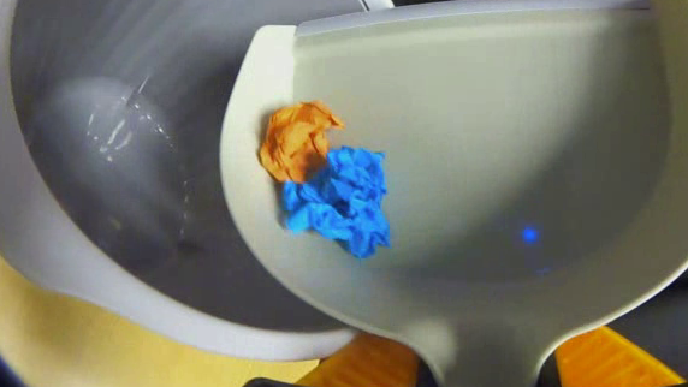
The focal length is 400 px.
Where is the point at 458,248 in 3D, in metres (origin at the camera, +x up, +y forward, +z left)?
(-0.027, 0.158, -0.047)

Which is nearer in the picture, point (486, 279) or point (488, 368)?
point (488, 368)

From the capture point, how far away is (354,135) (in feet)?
0.588

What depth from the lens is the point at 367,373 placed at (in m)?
0.112

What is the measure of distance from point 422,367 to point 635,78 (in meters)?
0.164

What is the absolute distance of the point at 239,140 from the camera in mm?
163

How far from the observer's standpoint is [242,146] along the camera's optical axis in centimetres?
16.3

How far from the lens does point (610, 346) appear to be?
3.68 inches

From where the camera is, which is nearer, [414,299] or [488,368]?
[488,368]

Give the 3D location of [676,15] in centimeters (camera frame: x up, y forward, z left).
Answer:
(9.3, 10.9, -14.8)

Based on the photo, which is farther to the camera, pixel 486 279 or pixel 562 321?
pixel 486 279

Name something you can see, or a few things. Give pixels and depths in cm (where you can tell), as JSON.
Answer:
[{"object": "garbage bin", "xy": [5, 196]}, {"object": "dustpan", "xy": [546, 148], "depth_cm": 14.7}]

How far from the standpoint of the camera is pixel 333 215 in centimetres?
16.2

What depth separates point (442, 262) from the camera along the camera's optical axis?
6.29 inches

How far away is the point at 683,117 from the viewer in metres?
0.114

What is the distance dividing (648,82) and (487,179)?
94 mm

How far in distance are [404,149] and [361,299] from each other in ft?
0.254

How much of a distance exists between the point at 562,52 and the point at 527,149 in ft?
0.181
